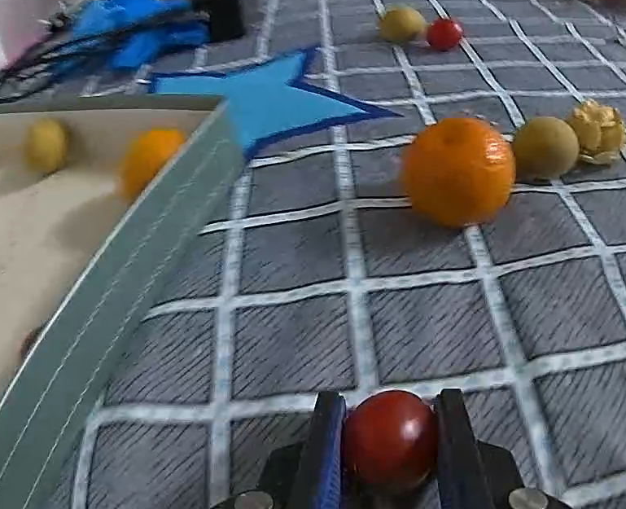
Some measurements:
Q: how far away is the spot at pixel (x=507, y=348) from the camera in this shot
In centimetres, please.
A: 13.4 cm, roughly.
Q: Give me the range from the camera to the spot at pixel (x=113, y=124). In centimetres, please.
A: Roughly 22.0 cm.
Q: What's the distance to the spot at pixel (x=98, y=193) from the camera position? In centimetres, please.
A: Around 21.5 cm.
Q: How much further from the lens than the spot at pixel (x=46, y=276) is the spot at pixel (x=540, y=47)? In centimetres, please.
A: By about 10.0 cm.
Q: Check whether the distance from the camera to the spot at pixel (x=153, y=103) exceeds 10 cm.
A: yes
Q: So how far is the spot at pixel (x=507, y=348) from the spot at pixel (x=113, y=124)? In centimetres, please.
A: My estimate is 19.5 cm.
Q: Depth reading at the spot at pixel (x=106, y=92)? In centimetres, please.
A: It's about 31.0 cm away.
